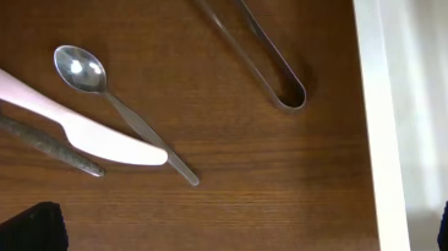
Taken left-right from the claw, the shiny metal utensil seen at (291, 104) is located 3 centimeters to the right.
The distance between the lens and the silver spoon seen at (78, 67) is 28 centimeters.
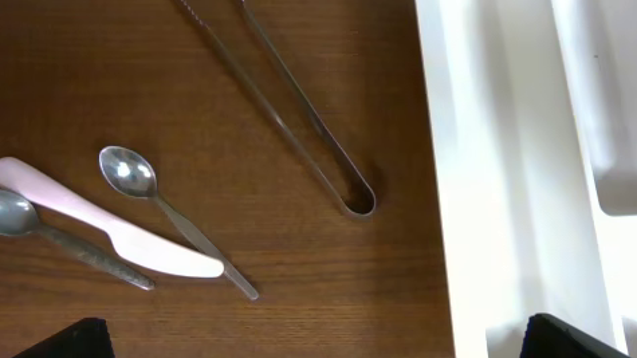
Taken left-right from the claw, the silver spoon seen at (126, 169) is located 13 centimeters to the left.
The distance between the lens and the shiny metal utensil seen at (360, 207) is 30 centimeters.
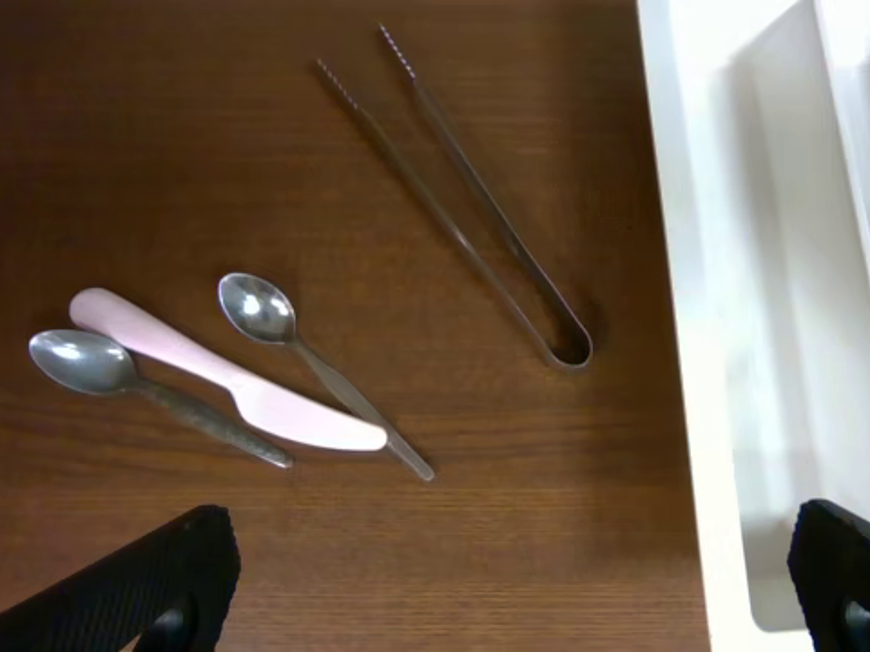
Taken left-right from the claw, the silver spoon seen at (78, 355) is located 21 centimeters to the left.
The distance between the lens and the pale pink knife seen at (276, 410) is 29 centimeters.
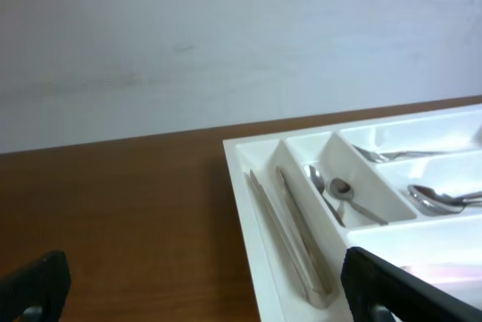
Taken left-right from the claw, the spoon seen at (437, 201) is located 26 centimeters to the right.
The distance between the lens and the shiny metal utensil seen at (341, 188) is 39 centimeters.
